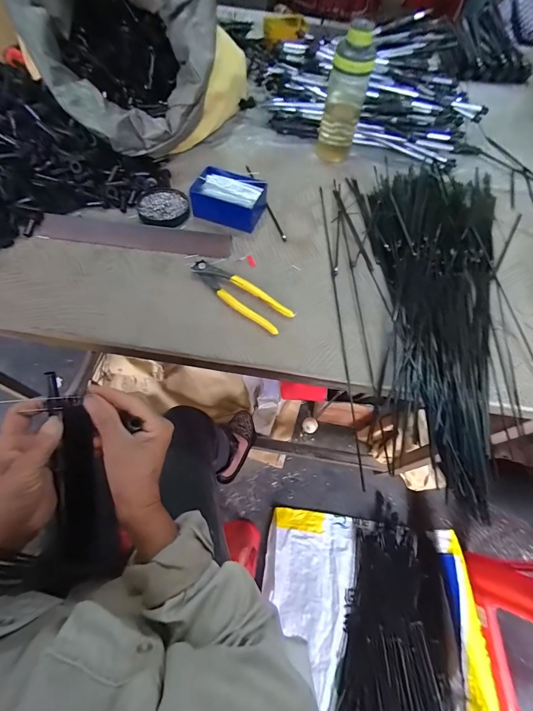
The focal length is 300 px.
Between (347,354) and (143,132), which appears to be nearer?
(347,354)

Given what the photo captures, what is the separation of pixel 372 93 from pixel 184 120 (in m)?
0.373

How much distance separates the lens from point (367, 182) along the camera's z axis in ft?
1.919

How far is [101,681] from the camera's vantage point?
20.4 cm

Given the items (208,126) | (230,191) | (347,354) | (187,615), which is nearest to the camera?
(187,615)

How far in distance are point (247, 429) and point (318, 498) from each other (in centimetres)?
36.1

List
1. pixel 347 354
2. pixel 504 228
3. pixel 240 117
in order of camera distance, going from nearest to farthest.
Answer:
pixel 347 354 → pixel 504 228 → pixel 240 117

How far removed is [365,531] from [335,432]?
1.089 ft

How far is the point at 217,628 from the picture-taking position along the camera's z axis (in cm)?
26.9

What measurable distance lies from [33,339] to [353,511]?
1.027 meters

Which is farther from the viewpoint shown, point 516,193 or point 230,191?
point 516,193

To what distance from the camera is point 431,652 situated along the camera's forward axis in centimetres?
82.8

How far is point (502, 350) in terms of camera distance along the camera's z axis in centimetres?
42.3

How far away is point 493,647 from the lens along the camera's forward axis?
0.797 m

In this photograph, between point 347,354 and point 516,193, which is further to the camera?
point 516,193

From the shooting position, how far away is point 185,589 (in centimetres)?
27.8

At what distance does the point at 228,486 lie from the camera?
1055 mm

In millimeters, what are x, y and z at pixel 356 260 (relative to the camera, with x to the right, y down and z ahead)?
(144, -152, 485)

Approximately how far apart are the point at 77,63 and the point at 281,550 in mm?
1280

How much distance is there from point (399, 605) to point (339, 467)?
416 millimetres

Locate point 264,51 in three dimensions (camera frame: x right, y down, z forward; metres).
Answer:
(-0.005, -0.791, 0.792)

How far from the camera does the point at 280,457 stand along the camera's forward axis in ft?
3.593

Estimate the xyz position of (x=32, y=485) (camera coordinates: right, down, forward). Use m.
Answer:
(-0.206, 0.115, 0.268)
